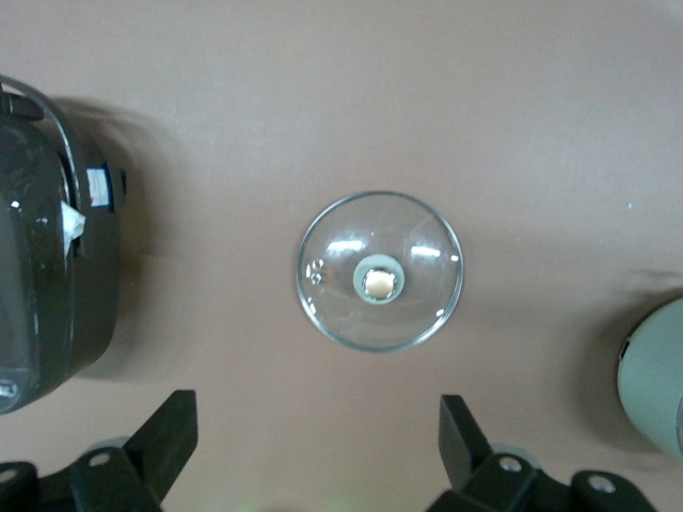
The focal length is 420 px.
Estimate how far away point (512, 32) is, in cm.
54.3
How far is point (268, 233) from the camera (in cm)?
60.1
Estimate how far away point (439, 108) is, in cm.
56.3
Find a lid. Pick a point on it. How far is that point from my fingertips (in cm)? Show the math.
Where the fingertips would meet: pixel (318, 416), depth ≈ 16.4 cm
Lid: pixel (380, 261), depth ≈ 56.3 cm
Forward = object depth - fingertip depth = 56.3 - 16.4 = 39.9 cm
Right of the fingertips ≈ 5.9 cm
Down from the fingertips ≈ -6.1 cm
Total distance = √(forward² + right² + down²) = √(39.9² + 5.9² + (-6.1)²) = 40.8 cm
